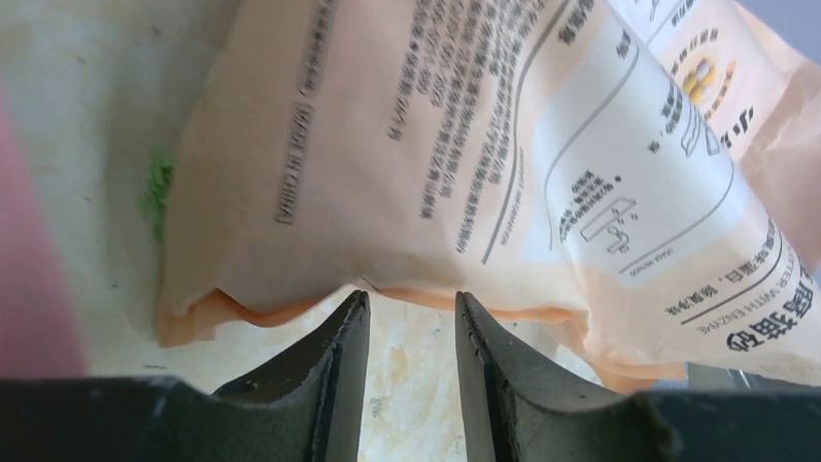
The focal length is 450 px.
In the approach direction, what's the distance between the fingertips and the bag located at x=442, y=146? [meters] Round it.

Around 0.02 meters

